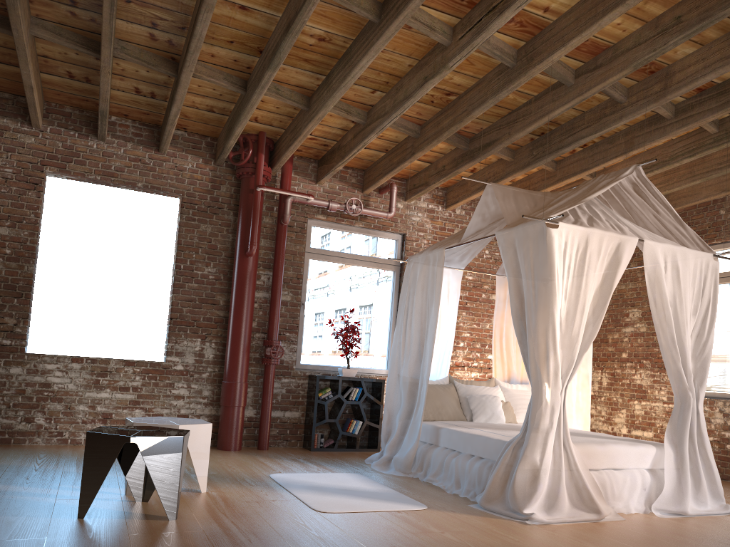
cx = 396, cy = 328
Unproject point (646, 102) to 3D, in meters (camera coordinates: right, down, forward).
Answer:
(1.94, -1.76, 4.90)

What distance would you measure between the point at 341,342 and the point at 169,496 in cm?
379

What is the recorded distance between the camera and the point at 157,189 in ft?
21.8

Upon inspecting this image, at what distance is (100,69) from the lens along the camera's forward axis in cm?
501

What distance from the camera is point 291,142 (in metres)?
6.36

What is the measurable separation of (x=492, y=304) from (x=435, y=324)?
2919 mm

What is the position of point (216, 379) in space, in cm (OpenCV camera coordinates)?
(-196, 56, 686)

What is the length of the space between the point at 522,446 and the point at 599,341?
15.8 feet

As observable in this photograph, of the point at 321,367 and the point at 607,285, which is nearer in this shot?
the point at 607,285

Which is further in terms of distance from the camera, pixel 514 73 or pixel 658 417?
pixel 658 417

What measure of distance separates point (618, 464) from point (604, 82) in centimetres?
296

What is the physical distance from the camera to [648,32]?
4.51 meters

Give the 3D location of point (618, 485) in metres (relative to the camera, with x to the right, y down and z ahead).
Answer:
(1.69, 1.20, 4.78)

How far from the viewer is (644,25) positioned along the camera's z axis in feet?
14.9

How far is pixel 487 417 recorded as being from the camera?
6.24 meters

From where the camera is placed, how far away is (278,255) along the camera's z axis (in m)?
6.95

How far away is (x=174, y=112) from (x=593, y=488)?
4789 mm

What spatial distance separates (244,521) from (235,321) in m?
3.29

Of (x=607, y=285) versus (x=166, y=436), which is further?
(x=607, y=285)

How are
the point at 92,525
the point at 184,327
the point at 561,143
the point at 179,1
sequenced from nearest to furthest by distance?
1. the point at 92,525
2. the point at 179,1
3. the point at 561,143
4. the point at 184,327

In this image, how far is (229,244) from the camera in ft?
22.9

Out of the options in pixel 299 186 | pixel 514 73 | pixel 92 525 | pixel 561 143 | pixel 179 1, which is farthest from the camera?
pixel 299 186

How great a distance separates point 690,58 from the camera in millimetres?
4876
